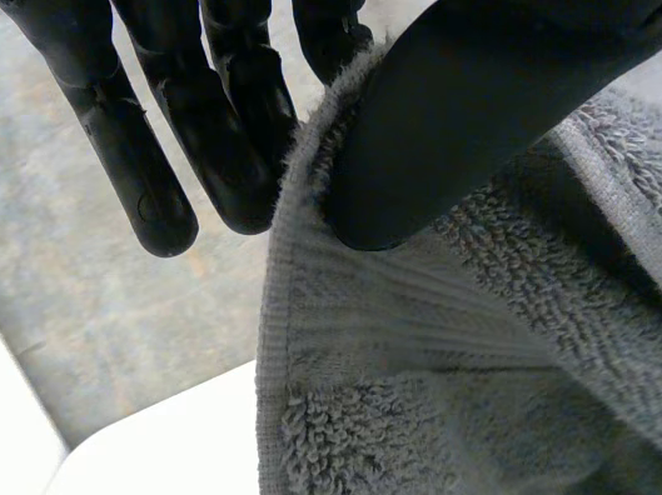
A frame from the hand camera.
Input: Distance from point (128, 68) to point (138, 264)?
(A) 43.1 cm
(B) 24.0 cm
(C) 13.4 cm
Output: B
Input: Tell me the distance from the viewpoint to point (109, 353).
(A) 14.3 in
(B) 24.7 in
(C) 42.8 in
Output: B
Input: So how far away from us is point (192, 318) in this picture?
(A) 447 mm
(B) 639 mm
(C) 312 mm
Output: B
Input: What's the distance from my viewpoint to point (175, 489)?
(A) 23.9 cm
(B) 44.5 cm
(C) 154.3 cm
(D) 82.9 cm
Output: B
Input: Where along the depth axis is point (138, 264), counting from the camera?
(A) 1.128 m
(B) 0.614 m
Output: B
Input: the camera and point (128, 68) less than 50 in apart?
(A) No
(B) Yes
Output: B
